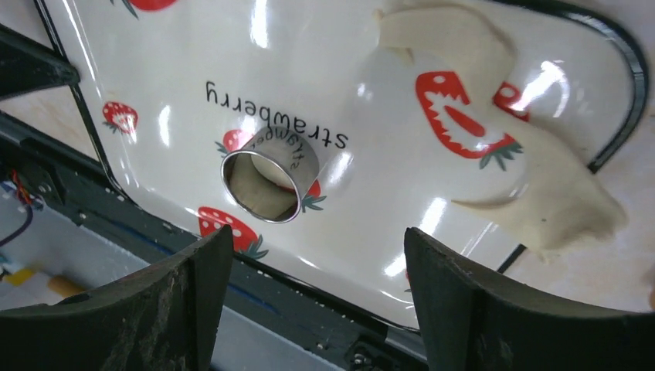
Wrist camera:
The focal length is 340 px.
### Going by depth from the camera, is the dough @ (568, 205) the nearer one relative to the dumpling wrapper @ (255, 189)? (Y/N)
Y

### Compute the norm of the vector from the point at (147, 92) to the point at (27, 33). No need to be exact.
That's roughly 12 cm.

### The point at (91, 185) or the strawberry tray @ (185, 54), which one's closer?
Should be the strawberry tray @ (185, 54).

